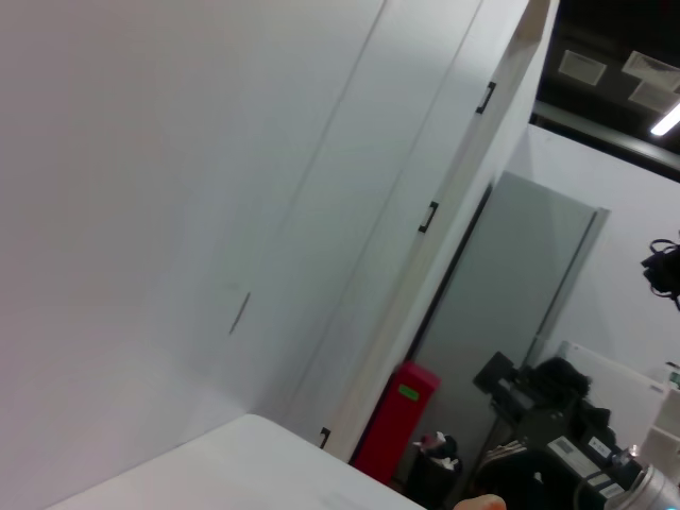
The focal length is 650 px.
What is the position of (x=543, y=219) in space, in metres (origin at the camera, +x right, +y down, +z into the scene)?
(0.650, -0.119, 2.008)

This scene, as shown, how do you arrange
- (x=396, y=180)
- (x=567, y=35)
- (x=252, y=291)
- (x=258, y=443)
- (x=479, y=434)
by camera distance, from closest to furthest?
(x=252, y=291)
(x=258, y=443)
(x=396, y=180)
(x=479, y=434)
(x=567, y=35)

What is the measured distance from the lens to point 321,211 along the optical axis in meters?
0.686

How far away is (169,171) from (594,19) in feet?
9.478

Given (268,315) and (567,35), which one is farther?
(567,35)

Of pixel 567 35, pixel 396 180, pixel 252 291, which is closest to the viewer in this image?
pixel 252 291

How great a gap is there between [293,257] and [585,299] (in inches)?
65.90

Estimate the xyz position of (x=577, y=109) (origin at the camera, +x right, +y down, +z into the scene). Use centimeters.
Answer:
(127.0, -76.9, 339.3)

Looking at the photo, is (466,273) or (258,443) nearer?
(258,443)

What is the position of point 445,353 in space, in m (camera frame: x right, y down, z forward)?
(0.351, 0.298, 2.015)

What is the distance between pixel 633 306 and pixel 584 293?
15.5cm

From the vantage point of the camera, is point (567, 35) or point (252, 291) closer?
point (252, 291)

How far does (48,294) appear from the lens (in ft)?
1.054

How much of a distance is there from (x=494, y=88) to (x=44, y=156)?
123.8 centimetres

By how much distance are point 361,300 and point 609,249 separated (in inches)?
52.72

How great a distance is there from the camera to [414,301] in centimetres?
136.0

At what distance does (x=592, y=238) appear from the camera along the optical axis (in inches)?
78.92

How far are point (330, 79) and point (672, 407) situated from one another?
6.188 feet

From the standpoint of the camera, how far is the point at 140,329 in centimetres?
42.2

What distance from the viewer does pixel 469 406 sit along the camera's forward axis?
200.0 cm

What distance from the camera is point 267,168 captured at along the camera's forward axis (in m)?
0.511

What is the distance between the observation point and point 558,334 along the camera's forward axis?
210.4 cm

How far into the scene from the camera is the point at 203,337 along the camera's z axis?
1.733ft
